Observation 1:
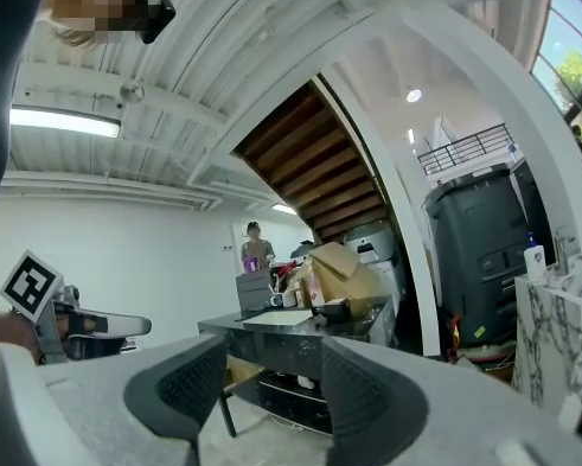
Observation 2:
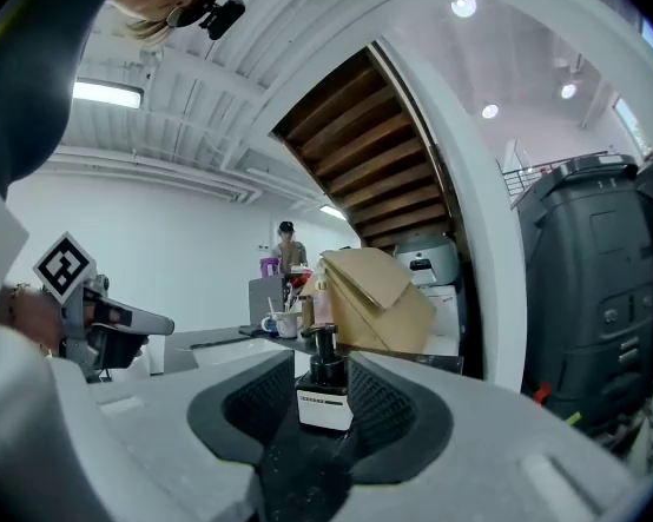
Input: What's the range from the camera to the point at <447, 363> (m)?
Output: 0.31 m.
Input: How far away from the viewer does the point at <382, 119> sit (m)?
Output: 1.39 m.
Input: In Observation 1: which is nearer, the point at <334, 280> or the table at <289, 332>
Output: The table at <289, 332>.
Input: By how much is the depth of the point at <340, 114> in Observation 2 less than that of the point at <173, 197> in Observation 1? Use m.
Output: 0.89 m.
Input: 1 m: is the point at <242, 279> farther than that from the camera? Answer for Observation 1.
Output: Yes.
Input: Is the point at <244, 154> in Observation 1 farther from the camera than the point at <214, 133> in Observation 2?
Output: Yes.
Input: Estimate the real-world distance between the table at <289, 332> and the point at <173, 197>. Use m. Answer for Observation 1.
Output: 2.66 m.
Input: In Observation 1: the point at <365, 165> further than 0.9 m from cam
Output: Yes.
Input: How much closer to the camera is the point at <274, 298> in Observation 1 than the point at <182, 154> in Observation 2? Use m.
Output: 0.69 m.
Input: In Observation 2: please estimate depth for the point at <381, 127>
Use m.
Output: 1.43 m.
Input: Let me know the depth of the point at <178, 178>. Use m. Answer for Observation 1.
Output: 2.49 m.
